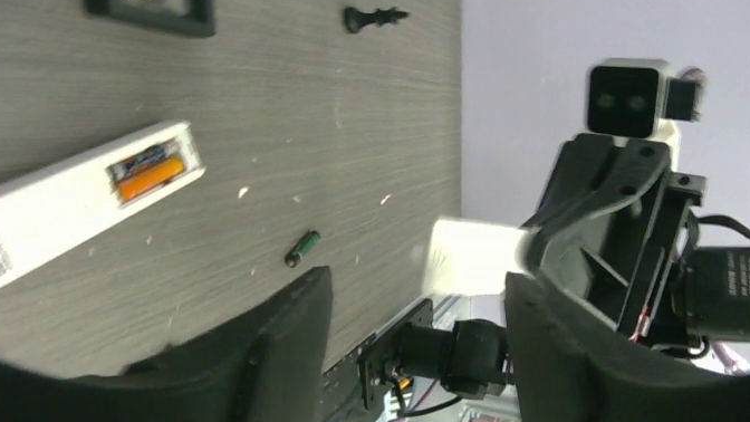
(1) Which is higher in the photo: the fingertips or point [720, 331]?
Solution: the fingertips
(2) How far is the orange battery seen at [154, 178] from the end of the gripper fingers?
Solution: 7.7 inches
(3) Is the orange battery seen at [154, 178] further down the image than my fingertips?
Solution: no
